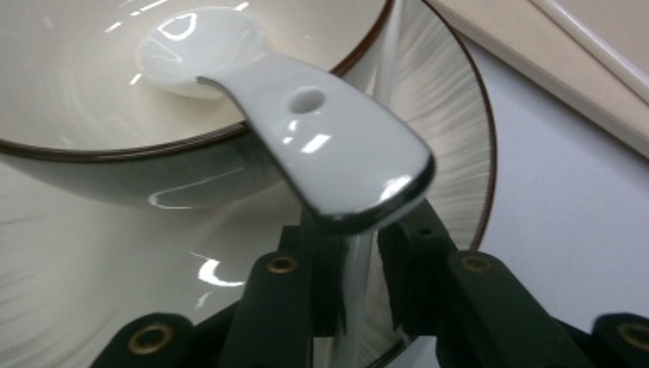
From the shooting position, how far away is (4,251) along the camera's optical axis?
0.115m

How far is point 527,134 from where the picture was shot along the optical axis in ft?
0.513

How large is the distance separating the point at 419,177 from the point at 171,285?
0.103m

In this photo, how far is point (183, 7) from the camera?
13.3 centimetres

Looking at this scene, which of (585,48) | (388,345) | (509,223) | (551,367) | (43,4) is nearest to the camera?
(551,367)

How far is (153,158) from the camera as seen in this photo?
0.063m

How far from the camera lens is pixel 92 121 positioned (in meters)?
0.116

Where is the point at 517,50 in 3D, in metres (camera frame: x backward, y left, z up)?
(-0.175, -0.092, 0.064)

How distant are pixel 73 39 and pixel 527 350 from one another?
0.144 m

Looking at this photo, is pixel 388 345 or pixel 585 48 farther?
pixel 585 48

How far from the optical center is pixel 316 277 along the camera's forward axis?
0.072 m

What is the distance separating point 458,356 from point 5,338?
0.379ft

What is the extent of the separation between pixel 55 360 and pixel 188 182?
0.073 metres

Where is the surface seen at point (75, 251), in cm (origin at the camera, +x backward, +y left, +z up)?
(-12.2, 8.3, -2.3)

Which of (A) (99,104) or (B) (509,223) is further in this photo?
(B) (509,223)

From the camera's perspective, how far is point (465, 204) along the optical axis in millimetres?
112

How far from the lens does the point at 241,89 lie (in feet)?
0.209

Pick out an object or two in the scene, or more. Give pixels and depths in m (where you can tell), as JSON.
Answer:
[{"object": "bowl", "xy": [66, 73], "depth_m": 0.114}, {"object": "saucer", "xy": [75, 268], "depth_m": 0.120}, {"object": "thin white chopstick", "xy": [351, 292]}]
